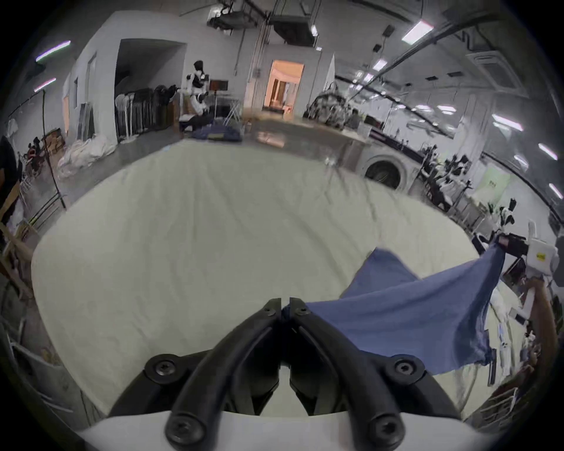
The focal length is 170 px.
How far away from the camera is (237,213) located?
379 mm

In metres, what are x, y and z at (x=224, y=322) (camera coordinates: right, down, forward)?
(-0.085, 0.144, 0.212)

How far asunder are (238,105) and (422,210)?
19.750ft

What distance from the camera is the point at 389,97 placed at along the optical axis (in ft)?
15.085

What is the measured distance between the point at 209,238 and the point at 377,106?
8027mm

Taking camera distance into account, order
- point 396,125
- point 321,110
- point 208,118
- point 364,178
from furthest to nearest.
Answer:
point 396,125 → point 208,118 → point 321,110 → point 364,178

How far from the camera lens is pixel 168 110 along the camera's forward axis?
2863 millimetres

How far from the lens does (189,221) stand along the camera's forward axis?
1.067 feet

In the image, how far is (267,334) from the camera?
7.5 cm

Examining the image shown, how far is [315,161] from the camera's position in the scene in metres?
0.800

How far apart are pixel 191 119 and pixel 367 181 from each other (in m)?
3.409

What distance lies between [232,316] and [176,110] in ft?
16.334

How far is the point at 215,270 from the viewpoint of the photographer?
26.8cm

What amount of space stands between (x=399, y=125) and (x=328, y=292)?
817.1 centimetres

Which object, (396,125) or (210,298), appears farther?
(396,125)

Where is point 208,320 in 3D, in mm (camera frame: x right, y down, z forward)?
(-110, 140, 207)

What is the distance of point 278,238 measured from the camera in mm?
356

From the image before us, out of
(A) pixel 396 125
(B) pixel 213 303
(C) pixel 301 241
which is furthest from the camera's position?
(A) pixel 396 125

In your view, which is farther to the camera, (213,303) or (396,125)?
(396,125)

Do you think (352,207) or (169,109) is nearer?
(352,207)

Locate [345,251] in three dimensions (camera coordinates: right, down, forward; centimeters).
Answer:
(14.7, 6.0, 37.3)

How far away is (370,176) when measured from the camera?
4.395ft

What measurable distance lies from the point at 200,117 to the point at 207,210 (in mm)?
3437
